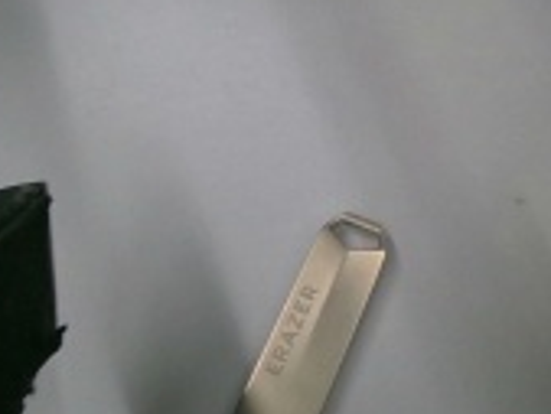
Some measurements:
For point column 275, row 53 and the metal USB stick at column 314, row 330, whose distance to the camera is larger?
point column 275, row 53
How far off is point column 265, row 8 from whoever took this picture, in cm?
14.2 cm
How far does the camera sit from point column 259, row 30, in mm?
140 mm
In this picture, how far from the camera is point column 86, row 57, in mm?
142 mm
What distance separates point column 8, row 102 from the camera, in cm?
14.0 cm
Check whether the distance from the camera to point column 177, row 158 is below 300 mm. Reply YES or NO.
YES
